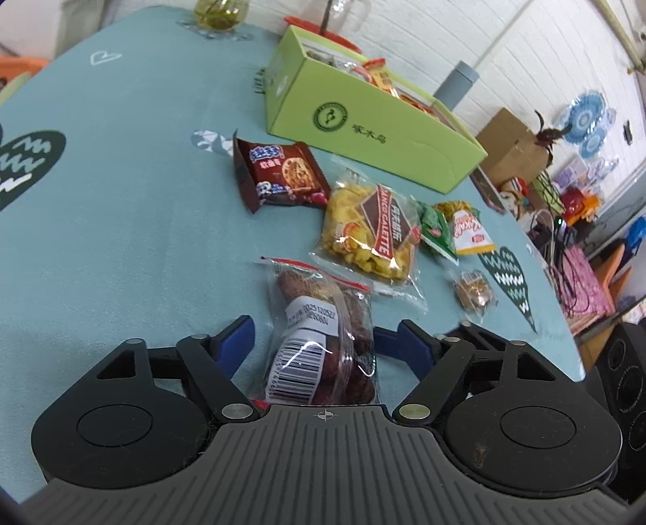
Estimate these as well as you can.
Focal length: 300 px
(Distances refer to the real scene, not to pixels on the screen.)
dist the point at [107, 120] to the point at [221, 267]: 7.1 inches
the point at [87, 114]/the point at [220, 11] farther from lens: the point at [220, 11]
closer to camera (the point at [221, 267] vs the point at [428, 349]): the point at [428, 349]
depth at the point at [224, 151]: 9.4 inches
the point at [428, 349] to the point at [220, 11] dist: 24.5 inches
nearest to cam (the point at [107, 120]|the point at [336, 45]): the point at [107, 120]
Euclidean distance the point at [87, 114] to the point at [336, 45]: 12.7 inches
